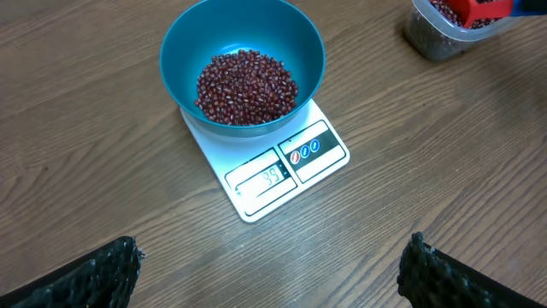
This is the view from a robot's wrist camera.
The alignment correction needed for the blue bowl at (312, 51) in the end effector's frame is 42 mm right and 39 mm up.
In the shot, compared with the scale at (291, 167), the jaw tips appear lower.
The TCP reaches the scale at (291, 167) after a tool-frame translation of 19 mm right, 86 mm down and 219 mm forward.
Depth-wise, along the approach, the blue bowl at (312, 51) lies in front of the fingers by 256 mm.
